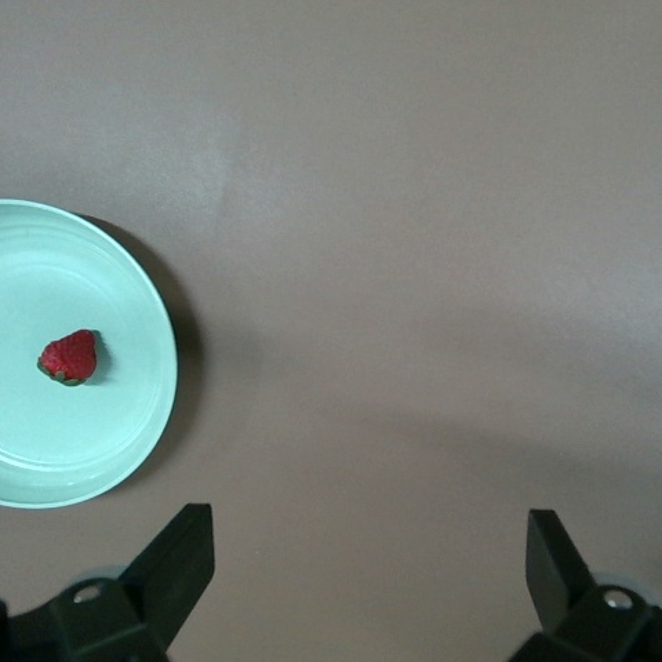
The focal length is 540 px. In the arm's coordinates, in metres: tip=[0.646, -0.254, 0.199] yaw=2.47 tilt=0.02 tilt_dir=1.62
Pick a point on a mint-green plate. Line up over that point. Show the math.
Mint-green plate: pixel (152, 414)
Spot straight below the gripper: (385, 397)
Error right in the picture ~ -0.154 m
Error up in the picture ~ -0.007 m
Picture right, in the arm's axes = (cos(yaw), sin(yaw)) = (cos(2.47), sin(2.47)) = (-0.783, 0.622)
Picture up, in the arm's axes = (-sin(yaw), cos(yaw)) = (-0.622, -0.783)
Move = error right * picture right + error up * picture up = -0.154 * (-0.783, 0.622) + (-0.007) * (-0.622, -0.783) = (0.125, -0.090) m
Goal = tip + move = (0.646, -0.254) + (0.125, -0.090) = (0.771, -0.344) m
Length of the move = sqrt(0.125**2 + (-0.090)**2) = 0.154 m
Lined up already (within 0.02 m)? 0.154 >= 0.02, so no
